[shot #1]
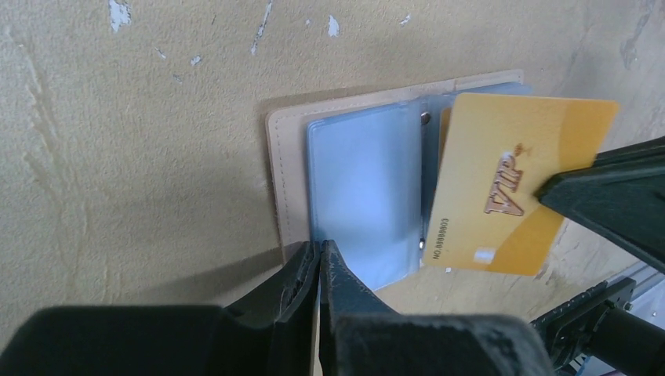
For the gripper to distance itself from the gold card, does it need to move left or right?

left

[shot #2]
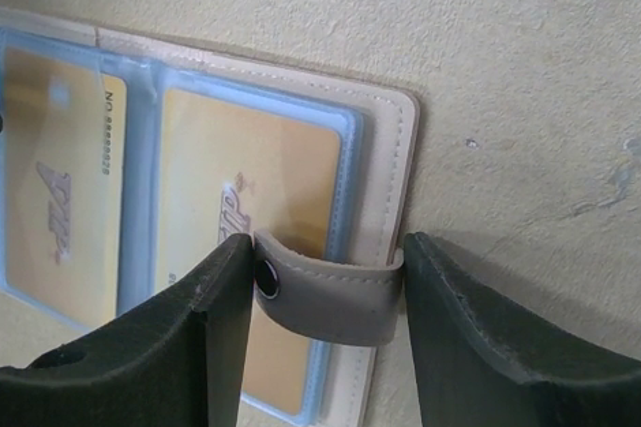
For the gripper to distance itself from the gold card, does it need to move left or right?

right

